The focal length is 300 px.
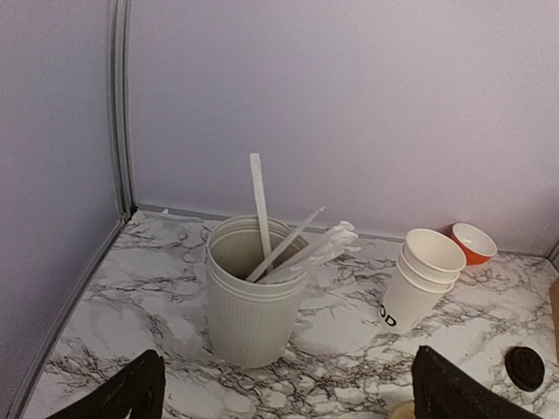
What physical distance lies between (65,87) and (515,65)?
31.57 inches

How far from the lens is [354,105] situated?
1.593 feet

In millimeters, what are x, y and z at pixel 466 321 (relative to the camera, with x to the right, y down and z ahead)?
(318, 186, 426)

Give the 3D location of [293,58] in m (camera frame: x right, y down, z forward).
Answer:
(0.014, -0.261, 0.446)

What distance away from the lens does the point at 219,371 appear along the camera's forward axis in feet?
1.033

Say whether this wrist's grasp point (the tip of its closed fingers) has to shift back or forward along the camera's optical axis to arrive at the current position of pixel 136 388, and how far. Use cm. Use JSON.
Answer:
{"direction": "back", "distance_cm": 2.1}

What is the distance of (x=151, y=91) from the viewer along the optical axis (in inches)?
18.48

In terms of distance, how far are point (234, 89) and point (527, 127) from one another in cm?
62.4

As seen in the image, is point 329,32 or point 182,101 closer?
point 329,32

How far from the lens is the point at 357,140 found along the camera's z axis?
1.705 ft

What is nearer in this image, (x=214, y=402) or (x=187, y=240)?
(x=214, y=402)

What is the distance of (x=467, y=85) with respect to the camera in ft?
1.473

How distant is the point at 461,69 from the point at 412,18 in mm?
133

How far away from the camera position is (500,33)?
386mm

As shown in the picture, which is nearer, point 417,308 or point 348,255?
point 417,308

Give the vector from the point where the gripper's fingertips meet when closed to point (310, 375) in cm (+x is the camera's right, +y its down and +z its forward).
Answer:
(3.1, 14.5, 23.4)

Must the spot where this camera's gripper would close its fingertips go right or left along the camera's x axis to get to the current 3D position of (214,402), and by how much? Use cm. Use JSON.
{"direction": "left", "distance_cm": 8.0}

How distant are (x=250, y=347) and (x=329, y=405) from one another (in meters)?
0.120

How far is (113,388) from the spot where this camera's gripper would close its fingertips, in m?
0.058

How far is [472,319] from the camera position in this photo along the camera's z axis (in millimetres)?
432

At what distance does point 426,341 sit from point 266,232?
11.81 inches

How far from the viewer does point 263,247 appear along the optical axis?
324 millimetres

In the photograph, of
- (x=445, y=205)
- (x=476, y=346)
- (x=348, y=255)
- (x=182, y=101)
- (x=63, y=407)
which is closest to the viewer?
(x=63, y=407)

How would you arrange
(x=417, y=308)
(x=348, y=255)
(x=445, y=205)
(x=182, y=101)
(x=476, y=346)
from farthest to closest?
1. (x=445, y=205)
2. (x=348, y=255)
3. (x=182, y=101)
4. (x=476, y=346)
5. (x=417, y=308)

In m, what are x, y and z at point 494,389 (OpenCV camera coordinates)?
(0.314, 0.261, 0.311)

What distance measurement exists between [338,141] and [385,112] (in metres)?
0.104

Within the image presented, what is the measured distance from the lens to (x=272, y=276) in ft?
0.832
